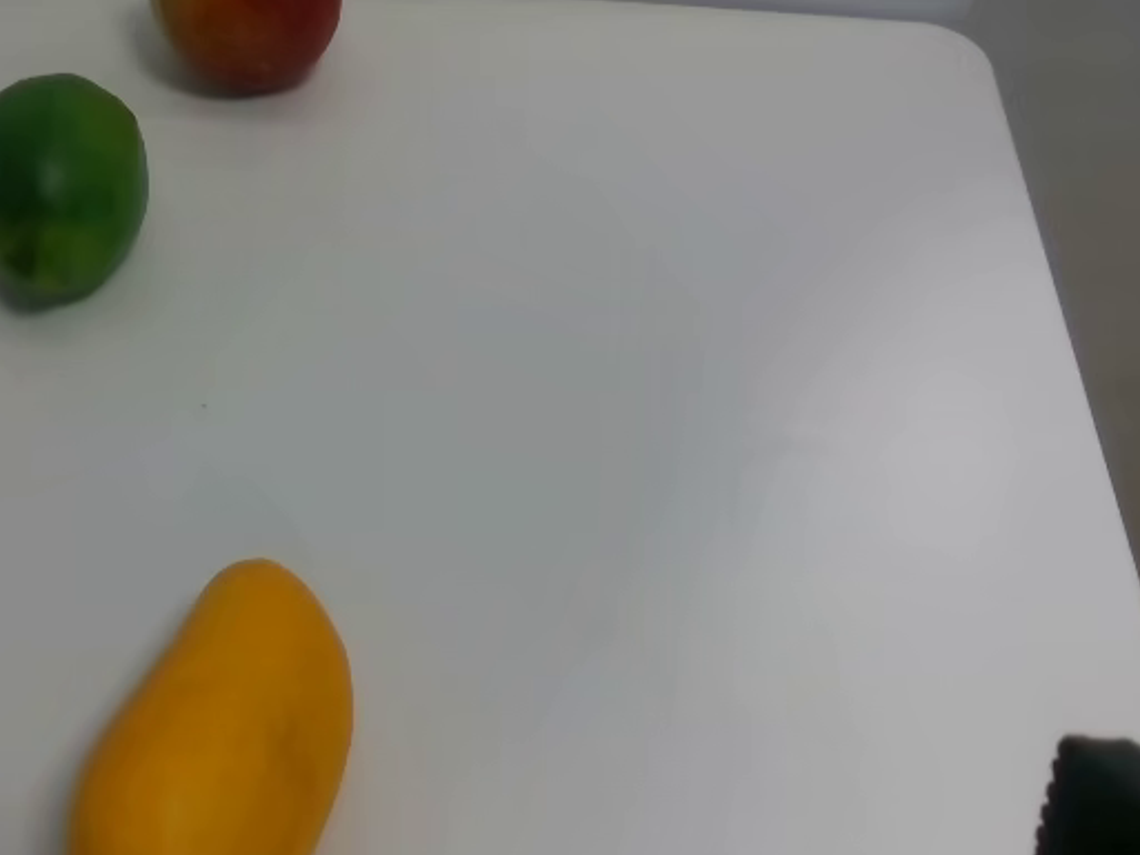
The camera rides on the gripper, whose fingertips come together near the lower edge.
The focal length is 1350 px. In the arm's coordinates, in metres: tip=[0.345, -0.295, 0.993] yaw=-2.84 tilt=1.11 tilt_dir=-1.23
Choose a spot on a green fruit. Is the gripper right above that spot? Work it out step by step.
Green fruit: pixel (50, 165)
Going straight down, the gripper lands: below the picture
Error right in the picture ≈ -0.138 m
Error up in the picture ≈ 0.323 m
Picture right, in the arm's axes = (cos(yaw), sin(yaw)) = (cos(-2.84), sin(-2.84)) = (-0.955, -0.297)
Picture up, in the arm's axes = (-sin(yaw), cos(yaw)) = (0.297, -0.955)
Move = error right × picture right + error up × picture up = -0.138 × (-0.955, -0.297) + 0.323 × (0.297, -0.955) = (0.228, -0.267) m
New position = tip + move = (0.345, -0.295) + (0.228, -0.267) = (0.573, -0.562) m
Distance to move = √(0.228² + (-0.267)²) = 0.351 m
Lined up (within 0.02 m)? 0.351 ≥ 0.02, so no
